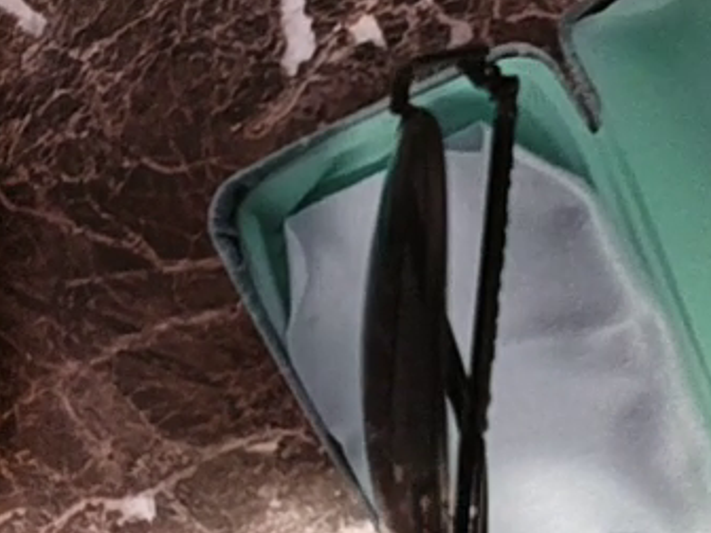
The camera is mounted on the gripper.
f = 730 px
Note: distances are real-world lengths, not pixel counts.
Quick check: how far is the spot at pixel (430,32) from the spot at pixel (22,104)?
It comes to 8.5 cm.
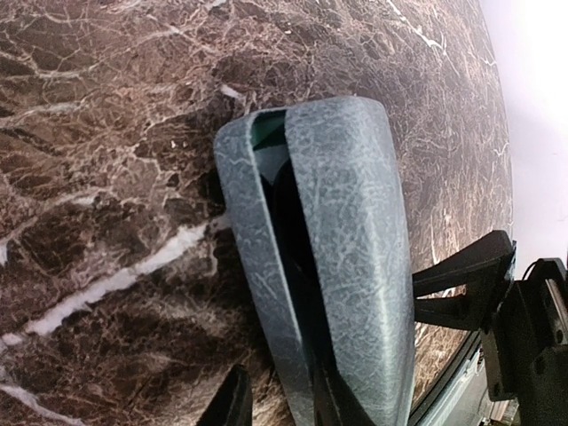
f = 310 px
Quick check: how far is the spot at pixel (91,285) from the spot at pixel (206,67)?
It comes to 8.2 cm.
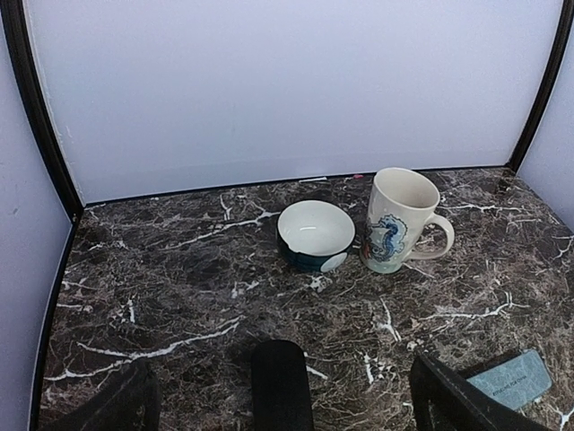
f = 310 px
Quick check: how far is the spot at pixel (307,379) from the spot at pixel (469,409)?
It comes to 27.5 cm.
